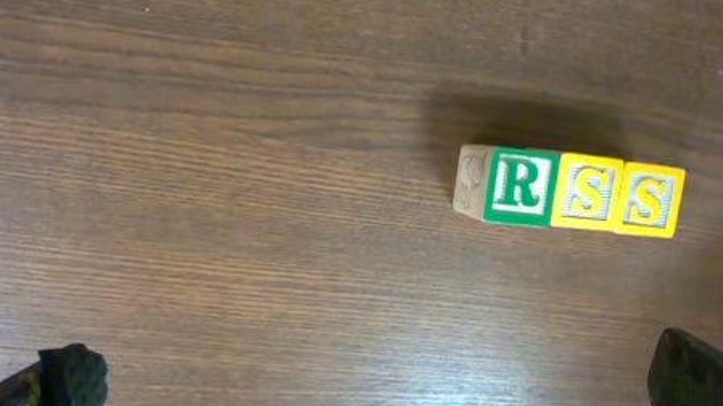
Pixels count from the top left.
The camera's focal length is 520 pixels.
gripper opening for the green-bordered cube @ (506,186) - 1.6 inches
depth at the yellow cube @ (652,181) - 8.6 inches
